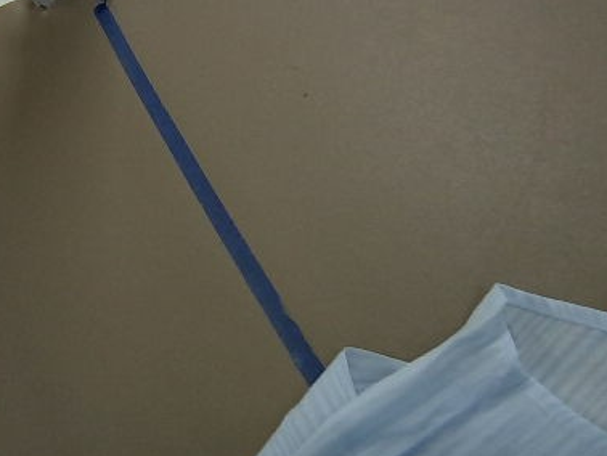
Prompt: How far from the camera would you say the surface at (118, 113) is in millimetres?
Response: 436

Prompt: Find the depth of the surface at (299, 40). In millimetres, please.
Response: 419

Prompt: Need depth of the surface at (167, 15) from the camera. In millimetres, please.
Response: 461

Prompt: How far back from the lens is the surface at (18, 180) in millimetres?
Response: 437

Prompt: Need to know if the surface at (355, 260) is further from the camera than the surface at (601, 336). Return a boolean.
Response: True

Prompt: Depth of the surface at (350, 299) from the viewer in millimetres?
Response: 338

